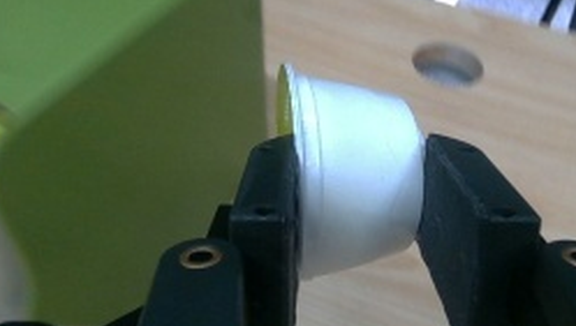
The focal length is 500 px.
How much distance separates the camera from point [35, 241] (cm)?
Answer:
About 15.2 centimeters
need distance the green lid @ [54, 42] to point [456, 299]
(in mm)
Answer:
About 138 millimeters
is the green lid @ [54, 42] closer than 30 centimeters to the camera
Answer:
Yes
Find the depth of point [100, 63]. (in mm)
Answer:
About 149 millimeters
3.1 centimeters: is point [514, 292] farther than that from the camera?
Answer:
Yes
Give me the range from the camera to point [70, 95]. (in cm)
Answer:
About 14.2 centimeters
